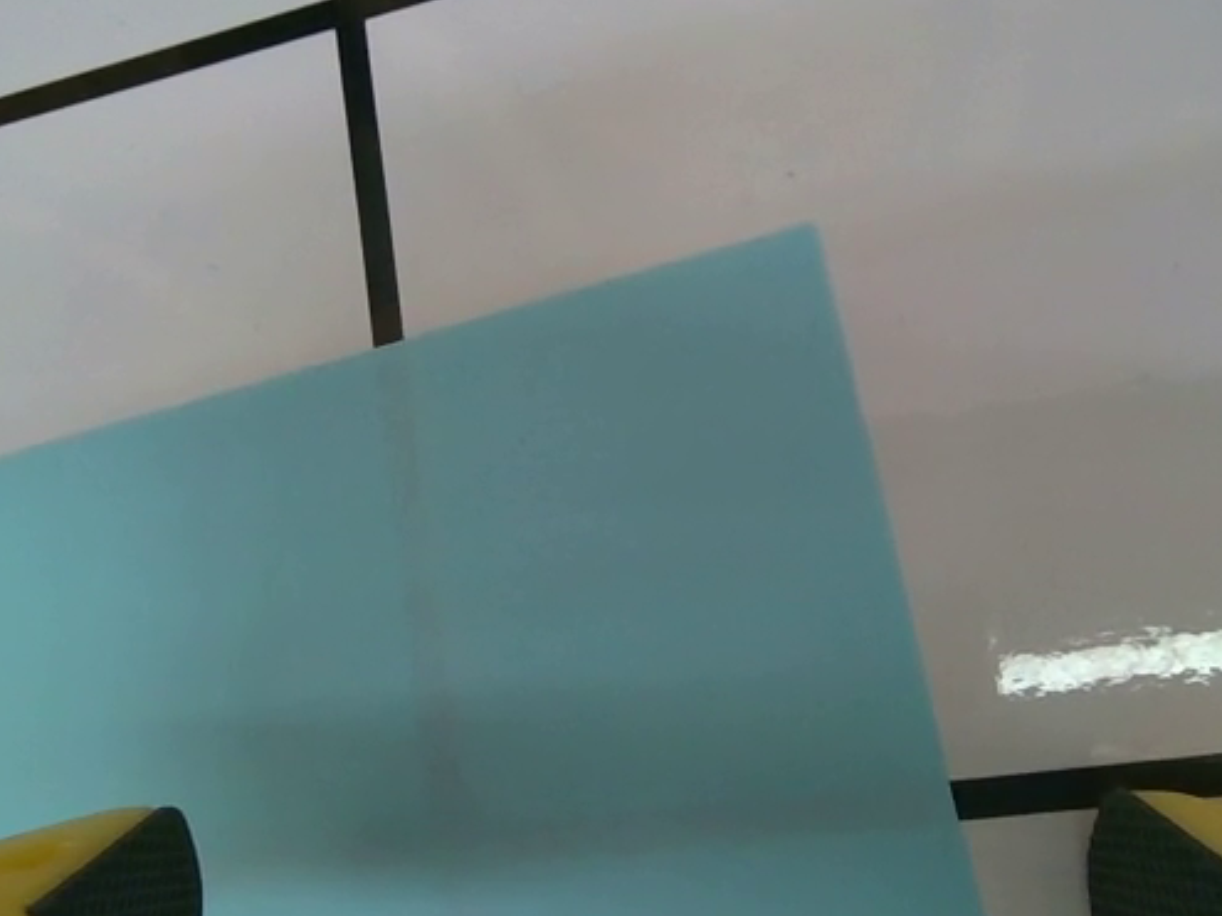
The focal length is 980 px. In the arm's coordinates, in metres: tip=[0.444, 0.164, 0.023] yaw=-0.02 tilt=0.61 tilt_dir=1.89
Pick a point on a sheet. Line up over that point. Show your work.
Sheet: at (571, 709)
Spot straight below the gripper: (660, 828)
Error right in the picture ≈ -0.010 m
Error up in the picture ≈ 0.013 m
Picture right, in the arm's axes = (cos(yaw), sin(yaw)) = (cos(-0.02), sin(-0.02)) = (1.000, -0.020)
Picture up, in the arm's axes = (-sin(yaw), cos(yaw)) = (0.020, 1.000)
Move = error right × picture right + error up × picture up = -0.010 × (1.000, -0.020) + 0.013 × (0.020, 1.000) = (-0.010, 0.013) m
Target = tip + move = (0.444, 0.164) + (-0.010, 0.013) = (0.434, 0.177) m
Distance to move = √((-0.010)² + 0.013²) = 0.016 m
Lined up before the move (within 0.02 m)? 0.016 < 0.02, so yes
